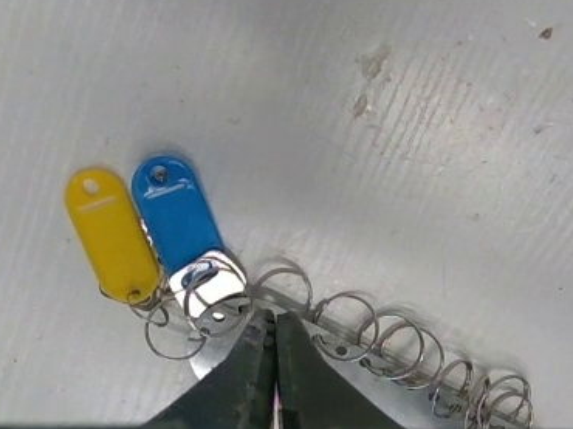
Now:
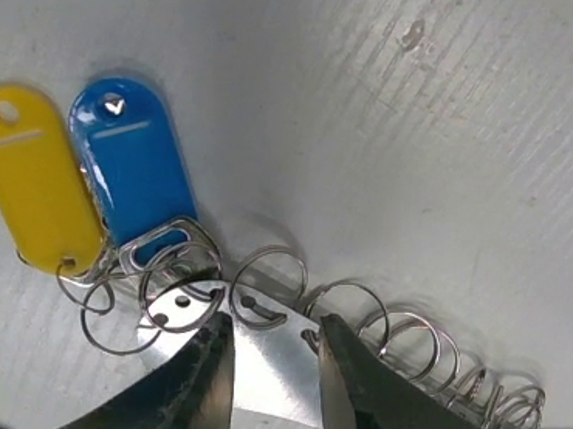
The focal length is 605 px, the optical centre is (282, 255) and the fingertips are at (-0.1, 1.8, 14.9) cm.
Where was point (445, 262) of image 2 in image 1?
[418, 272]
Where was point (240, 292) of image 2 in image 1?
[263, 306]
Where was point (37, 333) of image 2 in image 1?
[116, 349]
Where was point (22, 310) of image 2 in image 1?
[104, 332]
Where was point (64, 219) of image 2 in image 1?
[131, 259]
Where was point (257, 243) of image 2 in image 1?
[269, 267]
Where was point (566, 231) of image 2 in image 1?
[510, 239]
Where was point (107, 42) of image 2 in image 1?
[154, 133]
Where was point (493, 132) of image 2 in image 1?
[433, 167]
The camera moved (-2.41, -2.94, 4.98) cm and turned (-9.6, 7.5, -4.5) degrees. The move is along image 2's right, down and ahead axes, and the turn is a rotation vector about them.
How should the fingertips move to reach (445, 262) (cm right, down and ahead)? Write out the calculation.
In image 1: (418, 272)
Lens distortion: small
Corrected for the turn = (418, 272) rotated by (9.6, -7.5, 4.5) degrees = (340, 178)
Disparity in x = 340 - 445 = -105 px
Pixels from centre = 340 - 282 = 58 px
Depth = (focal length * move right - pixels from centre * move ahead) / disparity = (605 * (-2.41) - 58 * 4.98) / (-105) = (-1458.05 - 288.84) / (-105) = -1746.89 / (-105) = 16.6 cm
Right of the camera = (x - centre x) * depth / focal length = (445 - 282) * 16.6 / 605 = 4.5 cm
Down from the camera = (y - centre y) * depth / focal length = (262 - 255) * 16.6 / 605 = 0.2 cm
Offset = (right, down, depth) - fingertips = (4.5, 0.2, 16.6) - (-0.1, 1.8, 14.9) = (4.6, -1.6, 1.7) cm
Between the fingers? no
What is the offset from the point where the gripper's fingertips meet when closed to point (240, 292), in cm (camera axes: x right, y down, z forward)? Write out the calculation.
In image 1: (263, 306)
Lens distortion: small
Corrected for the turn = (263, 306) rotated by (9.6, -7.5, 4.5) degrees = (183, 200)
Disparity in y = 200 - 292 = -92 px
Pixels from centre = 200 - 255 = -55 px
Depth = (focal length * move down - pixels from centre * move ahead) / disparity = (605 * (-2.94) - (-55) * 4.98) / (-92) = (-1778.7 - (-273.9)) / (-92) = -1504.8 / (-92) = 16.4 cm
Right of the camera = (x - centre x) * depth / focal length = (240 - 282) * 16.4 / 605 = -1.1 cm
Down from the camera = (y - centre y) * depth / focal length = (292 - 255) * 16.4 / 605 = 1.0 cm
Offset = (right, down, depth) - fingertips = (-1.1, 1.0, 16.4) - (-0.1, 1.8, 14.9) = (-1.0, -0.8, 1.5) cm
Between the fingers? no
